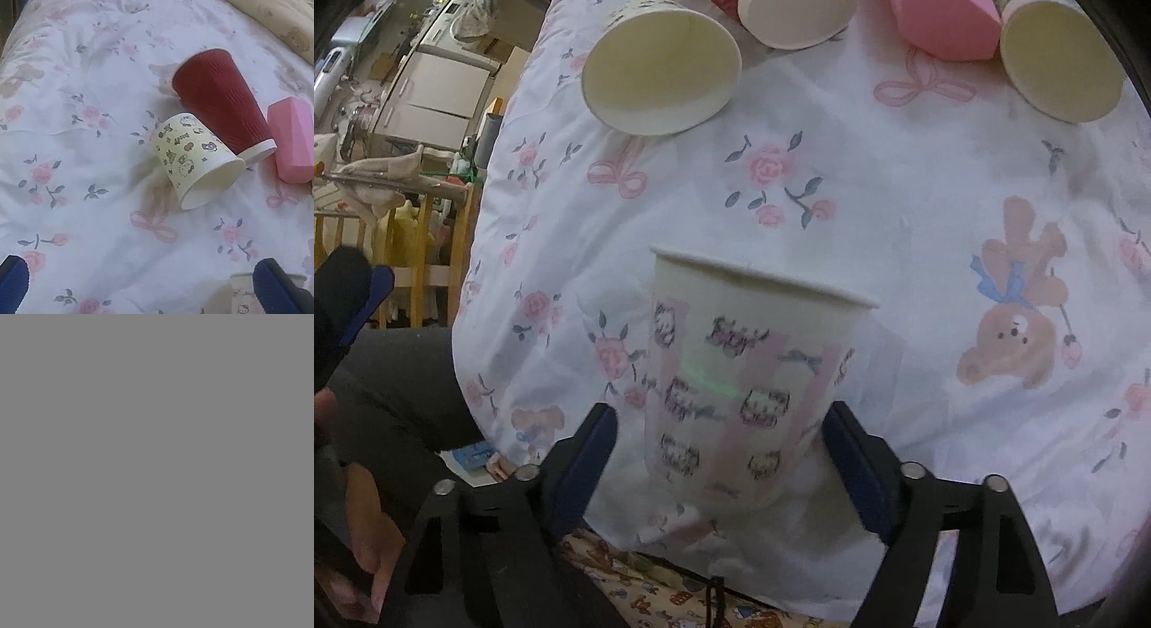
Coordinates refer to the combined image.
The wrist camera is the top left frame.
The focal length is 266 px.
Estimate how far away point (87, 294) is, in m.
0.198
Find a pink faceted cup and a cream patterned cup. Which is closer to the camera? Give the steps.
Pink faceted cup: pixel (294, 140), depth ≈ 27.3 cm
Cream patterned cup: pixel (197, 161), depth ≈ 21.4 cm
Comparison: 21.4 < 27.3
Answer: cream patterned cup
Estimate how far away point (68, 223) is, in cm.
22.8
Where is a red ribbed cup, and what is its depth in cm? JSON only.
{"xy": [221, 105], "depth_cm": 26.3}
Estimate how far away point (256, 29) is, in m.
0.477
